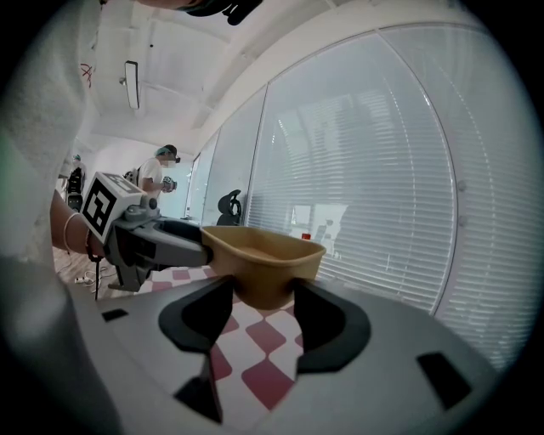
[request] What's the distance from my viewpoint to the spot at x=319, y=206? Measure in feet.
[reply] About 1.8 feet
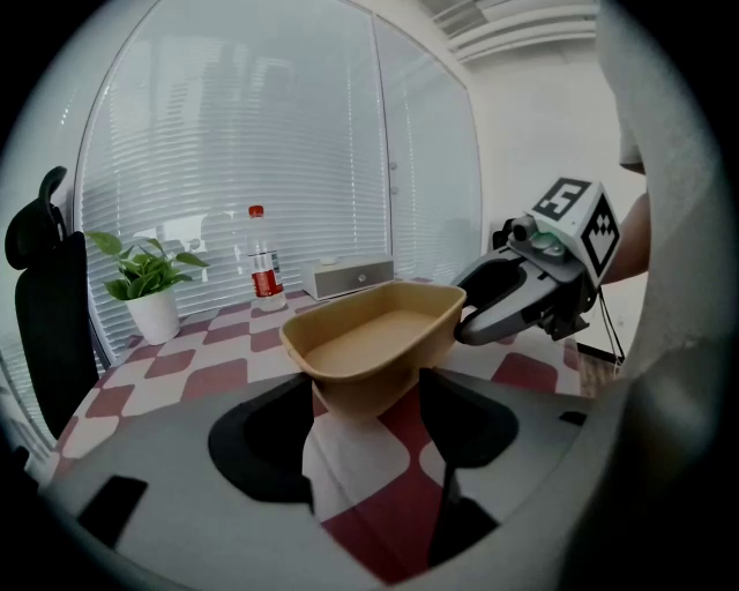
[request] What's the distance from my viewpoint to the container seen at x=375, y=336? Measure in feet.
[reply] About 0.5 feet
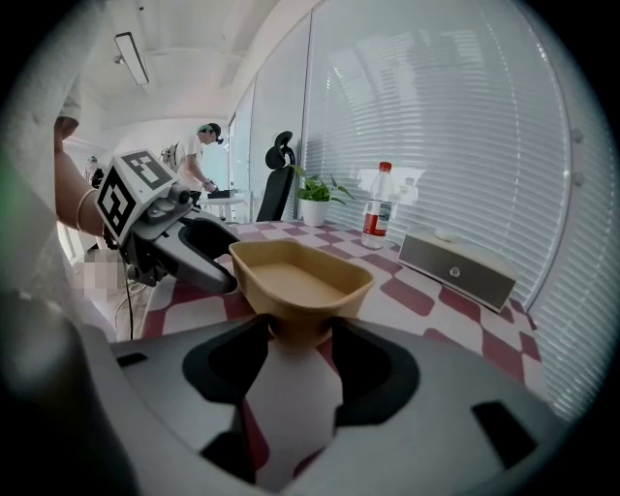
[request] What's the distance from my viewpoint to the spot at x=260, y=177? Measure in feet.
[reply] About 4.5 feet
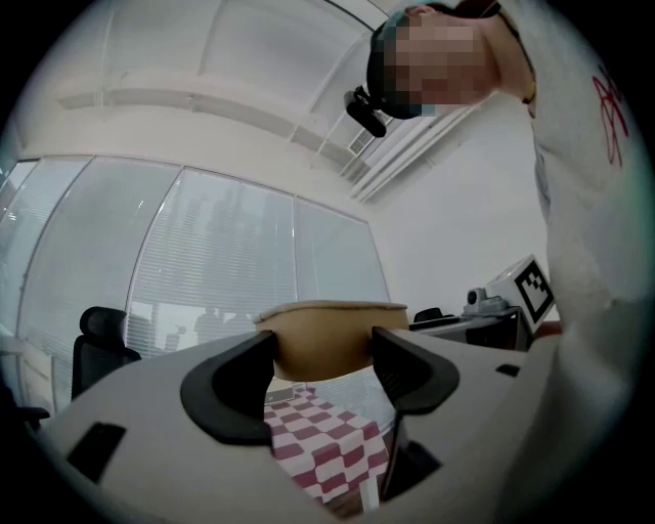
[request] What's the distance from my viewpoint to the spot at x=269, y=304? Measure in feet.
[reply] About 3.2 feet
